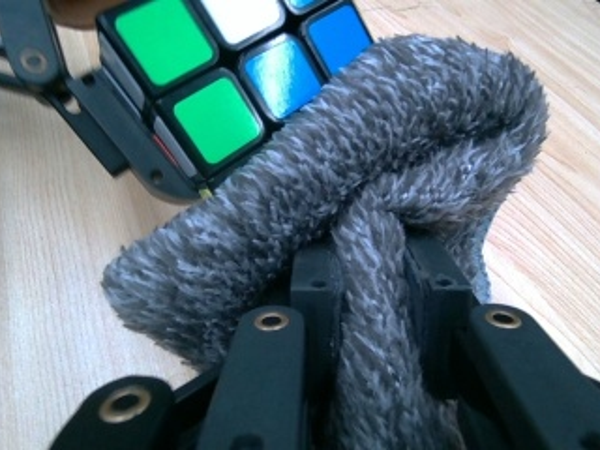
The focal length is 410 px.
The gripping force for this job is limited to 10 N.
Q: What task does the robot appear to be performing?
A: The gripper appears to be grasping a fuzzy grey cloth.
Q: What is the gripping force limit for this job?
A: 10 N.
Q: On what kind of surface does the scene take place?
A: A light wood-grain surface.
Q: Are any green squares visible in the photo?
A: Yes, there are green squares.
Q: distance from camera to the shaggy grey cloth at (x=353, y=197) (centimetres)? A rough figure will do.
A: Roughly 9 centimeters.
